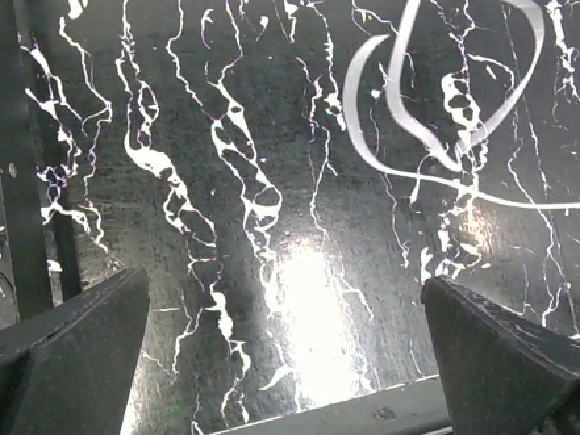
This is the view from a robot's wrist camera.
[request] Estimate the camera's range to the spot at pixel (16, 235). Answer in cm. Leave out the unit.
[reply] 25.0
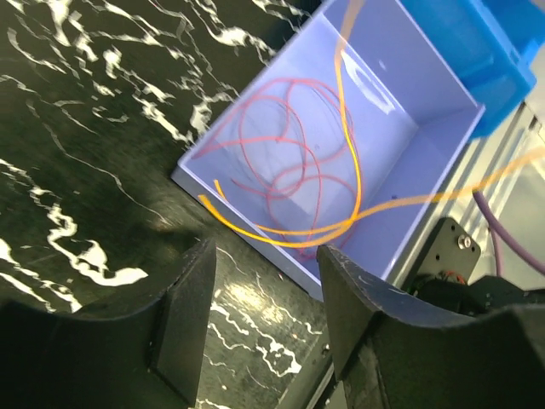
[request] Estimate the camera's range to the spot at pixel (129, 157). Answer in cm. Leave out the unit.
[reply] 25.6
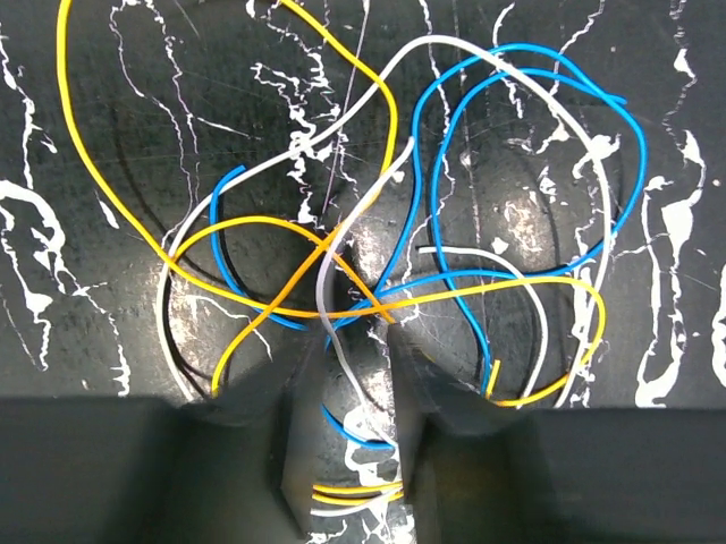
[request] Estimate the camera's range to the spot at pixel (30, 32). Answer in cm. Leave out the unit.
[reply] 13.9
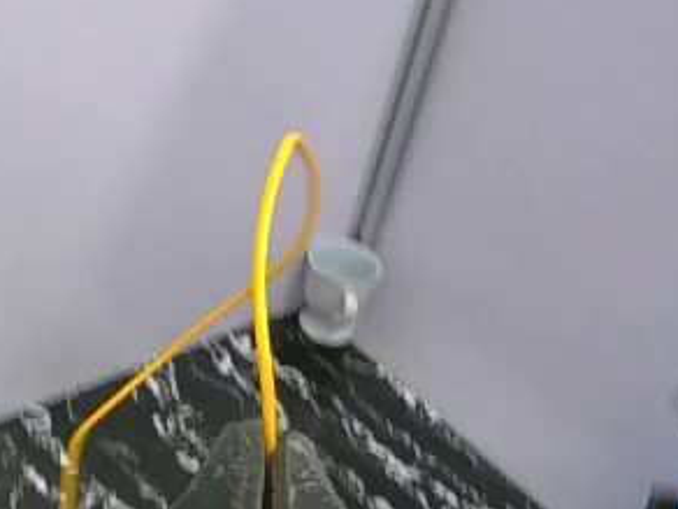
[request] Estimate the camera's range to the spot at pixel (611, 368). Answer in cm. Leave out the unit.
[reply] 90.4
